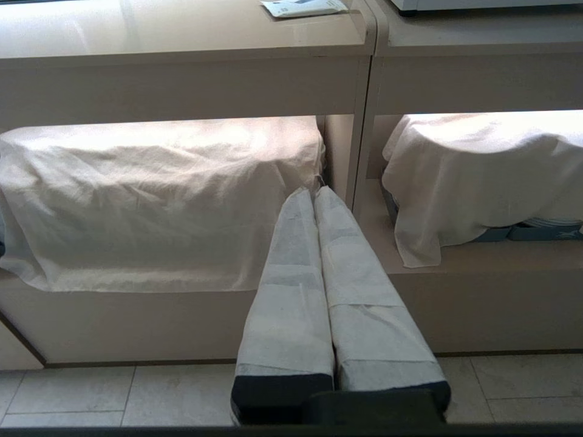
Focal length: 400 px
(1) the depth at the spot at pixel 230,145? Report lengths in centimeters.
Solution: Its depth is about 88.4 centimeters.
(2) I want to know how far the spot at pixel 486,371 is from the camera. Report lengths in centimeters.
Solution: Estimated at 115.1 centimeters.
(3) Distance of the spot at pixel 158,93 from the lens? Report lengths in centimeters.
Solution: That's 57.6 centimeters.
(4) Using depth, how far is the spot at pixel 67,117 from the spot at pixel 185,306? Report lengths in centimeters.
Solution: Best guess: 51.9 centimeters.
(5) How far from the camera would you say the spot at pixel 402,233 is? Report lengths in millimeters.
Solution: I'd say 938 millimeters.
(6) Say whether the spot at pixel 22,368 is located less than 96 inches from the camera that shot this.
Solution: Yes
